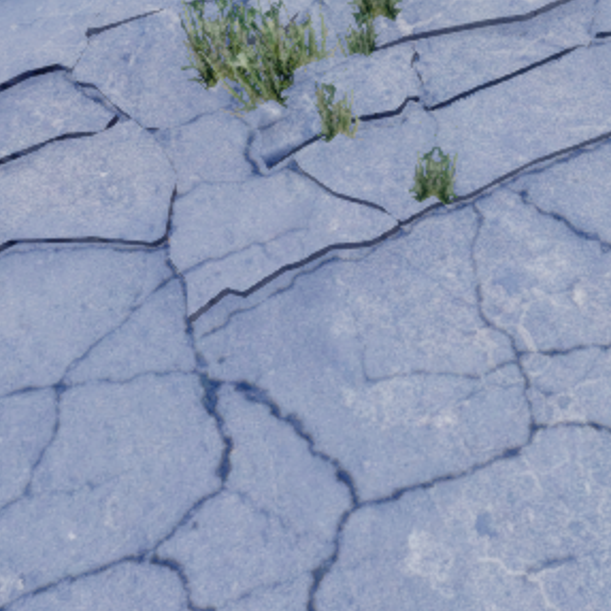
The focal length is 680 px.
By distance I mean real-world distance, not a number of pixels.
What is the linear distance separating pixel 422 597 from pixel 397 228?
1547 mm

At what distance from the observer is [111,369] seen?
303cm

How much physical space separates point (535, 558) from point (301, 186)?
197 cm

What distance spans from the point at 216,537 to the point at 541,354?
142 cm

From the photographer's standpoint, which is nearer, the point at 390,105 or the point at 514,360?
the point at 514,360

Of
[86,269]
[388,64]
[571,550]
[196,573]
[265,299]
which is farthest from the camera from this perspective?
[388,64]

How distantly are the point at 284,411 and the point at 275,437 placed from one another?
0.11 m

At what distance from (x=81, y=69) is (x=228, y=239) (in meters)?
1.55

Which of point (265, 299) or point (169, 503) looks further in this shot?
point (265, 299)

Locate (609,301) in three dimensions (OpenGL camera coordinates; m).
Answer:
(1.30, 0.02, -2.73)

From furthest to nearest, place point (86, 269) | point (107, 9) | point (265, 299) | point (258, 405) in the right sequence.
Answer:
1. point (107, 9)
2. point (86, 269)
3. point (265, 299)
4. point (258, 405)

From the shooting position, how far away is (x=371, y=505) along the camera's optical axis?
251cm

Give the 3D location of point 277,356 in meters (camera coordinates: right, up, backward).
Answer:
(-0.09, -0.21, -2.91)

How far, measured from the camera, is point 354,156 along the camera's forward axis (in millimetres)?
3365

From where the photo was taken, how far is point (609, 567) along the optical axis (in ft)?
7.29

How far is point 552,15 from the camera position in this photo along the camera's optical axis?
372cm

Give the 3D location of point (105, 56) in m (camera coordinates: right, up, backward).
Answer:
(-1.08, 1.40, -4.02)

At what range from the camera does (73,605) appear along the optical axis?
256 cm

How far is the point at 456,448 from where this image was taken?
255 cm

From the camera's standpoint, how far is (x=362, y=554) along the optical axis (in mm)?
2427

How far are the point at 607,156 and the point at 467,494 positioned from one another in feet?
5.93

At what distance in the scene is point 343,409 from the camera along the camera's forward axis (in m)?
2.72

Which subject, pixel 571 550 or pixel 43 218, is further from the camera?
pixel 43 218
